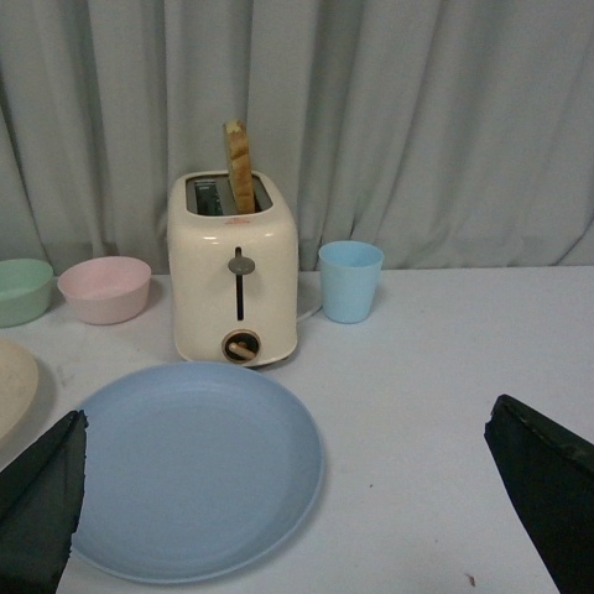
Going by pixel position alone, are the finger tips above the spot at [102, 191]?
No.

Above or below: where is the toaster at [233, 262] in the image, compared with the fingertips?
In the image, the toaster at [233, 262] is above the fingertips.

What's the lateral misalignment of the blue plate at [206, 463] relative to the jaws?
Measured sideways from the fingers, the position of the blue plate at [206, 463] is 0.026 m left.

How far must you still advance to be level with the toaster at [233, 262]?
Measured along the approach axis, the fingertips are short of the toaster at [233, 262] by 0.327 m.

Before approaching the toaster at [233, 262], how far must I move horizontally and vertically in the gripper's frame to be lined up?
The alignment correction needed for the toaster at [233, 262] in the gripper frame is 0.004 m left and 0.122 m down.

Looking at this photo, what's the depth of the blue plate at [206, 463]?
The camera depth at the blue plate at [206, 463] is 0.416 m.

